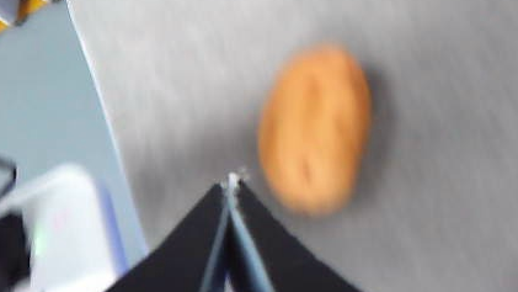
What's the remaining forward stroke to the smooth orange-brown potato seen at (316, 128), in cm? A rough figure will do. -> 16 cm from the fingertips.
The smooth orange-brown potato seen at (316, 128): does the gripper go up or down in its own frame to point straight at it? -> Move the gripper down.
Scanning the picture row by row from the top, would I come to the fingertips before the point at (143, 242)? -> Yes.
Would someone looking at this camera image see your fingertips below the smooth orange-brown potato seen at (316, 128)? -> Yes.
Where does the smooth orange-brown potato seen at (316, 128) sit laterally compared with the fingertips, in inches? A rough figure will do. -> Best guess: 2 in right.
